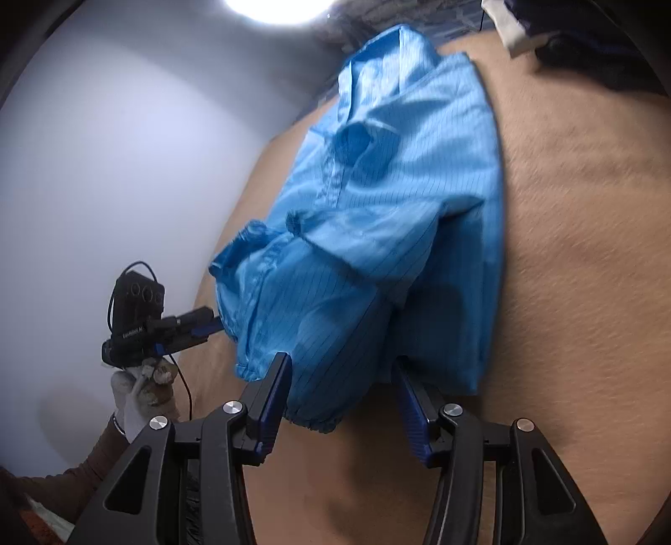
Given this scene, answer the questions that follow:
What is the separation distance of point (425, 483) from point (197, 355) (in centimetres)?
44.3

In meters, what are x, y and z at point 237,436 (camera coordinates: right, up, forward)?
(-0.032, -0.047, 0.066)

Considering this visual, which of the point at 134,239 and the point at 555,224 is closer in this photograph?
the point at 555,224

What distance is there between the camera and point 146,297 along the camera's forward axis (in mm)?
215

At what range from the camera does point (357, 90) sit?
33.4 cm

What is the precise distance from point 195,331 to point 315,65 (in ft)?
2.91

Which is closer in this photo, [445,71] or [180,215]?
[445,71]

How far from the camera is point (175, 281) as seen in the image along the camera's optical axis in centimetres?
47.0

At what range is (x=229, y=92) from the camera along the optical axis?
1.613ft

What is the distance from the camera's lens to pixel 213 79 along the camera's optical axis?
1.488ft

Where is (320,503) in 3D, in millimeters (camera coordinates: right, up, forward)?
(-16, -174, 151)

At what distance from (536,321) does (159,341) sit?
0.32 meters

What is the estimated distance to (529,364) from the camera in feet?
0.35

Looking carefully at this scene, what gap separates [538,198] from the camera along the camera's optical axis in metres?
0.13

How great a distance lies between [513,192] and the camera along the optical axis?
142 millimetres

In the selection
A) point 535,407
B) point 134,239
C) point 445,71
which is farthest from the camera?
point 134,239

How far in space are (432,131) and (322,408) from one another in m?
0.23
